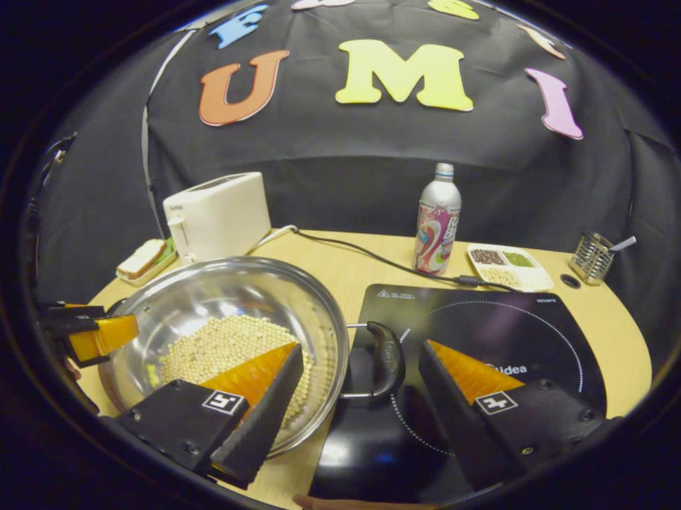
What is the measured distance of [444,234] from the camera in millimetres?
324

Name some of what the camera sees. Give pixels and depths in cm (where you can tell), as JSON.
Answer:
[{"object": "pot", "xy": [223, 290], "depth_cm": 26.0}, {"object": "wire holder", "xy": [595, 256]}, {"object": "cable", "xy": [468, 282]}, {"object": "white snack tray", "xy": [506, 258], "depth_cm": 37.5}, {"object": "black induction cooktop", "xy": [506, 333], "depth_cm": 17.2}, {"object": "metal bottle", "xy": [438, 219], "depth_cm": 31.5}]

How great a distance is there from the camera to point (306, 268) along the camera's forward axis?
40.4 cm

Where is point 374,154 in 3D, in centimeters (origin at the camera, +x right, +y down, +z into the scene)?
(8.3, -29.6, 53.2)

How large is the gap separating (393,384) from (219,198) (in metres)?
0.374

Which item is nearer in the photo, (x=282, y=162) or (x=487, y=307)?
(x=487, y=307)

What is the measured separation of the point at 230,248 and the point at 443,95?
65.2 cm

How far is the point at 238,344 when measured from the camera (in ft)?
0.704

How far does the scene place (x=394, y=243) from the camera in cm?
48.6

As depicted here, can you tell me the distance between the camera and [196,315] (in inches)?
9.50

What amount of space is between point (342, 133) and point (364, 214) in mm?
261

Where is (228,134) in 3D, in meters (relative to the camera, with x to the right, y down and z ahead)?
(-0.344, -0.409, 0.533)

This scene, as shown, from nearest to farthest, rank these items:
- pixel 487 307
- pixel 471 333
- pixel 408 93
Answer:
pixel 471 333, pixel 487 307, pixel 408 93

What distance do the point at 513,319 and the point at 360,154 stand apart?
0.533m

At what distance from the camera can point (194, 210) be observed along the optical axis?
307mm

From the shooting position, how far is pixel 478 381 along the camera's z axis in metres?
0.081

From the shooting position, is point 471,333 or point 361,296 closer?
point 471,333

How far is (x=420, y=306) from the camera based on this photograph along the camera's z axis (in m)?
0.229
